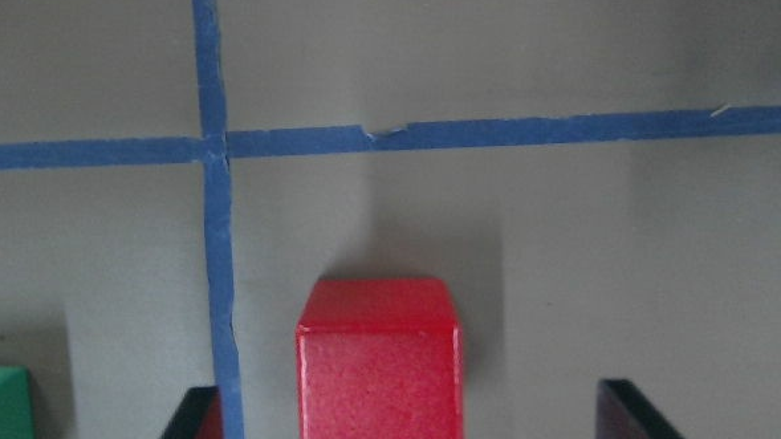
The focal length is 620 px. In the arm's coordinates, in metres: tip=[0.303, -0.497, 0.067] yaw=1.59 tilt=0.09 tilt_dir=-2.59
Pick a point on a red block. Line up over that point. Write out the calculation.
Red block: at (378, 340)
Going straight down, the gripper lands at: (402, 364)
Gap right in the image ≈ -0.007 m
Gap up in the image ≈ 0.007 m
Image right, in the arm's axes = (cos(yaw), sin(yaw)) = (cos(1.59), sin(1.59)) = (-0.019, 1.000)
Image up, in the arm's axes = (-sin(yaw), cos(yaw)) = (-1.000, -0.019)
Move = gap right × image right + gap up × image up = -0.007 × (-0.019, 1.000) + 0.007 × (-1.000, -0.019) = (-0.007, -0.007) m
Goal = tip + move = (0.303, -0.497) + (-0.007, -0.007) = (0.296, -0.504) m
Length of the move = √((-0.007)² + (-0.007)²) = 0.010 m
Lined up before the move (within 0.02 m)? 0.010 < 0.02, so yes
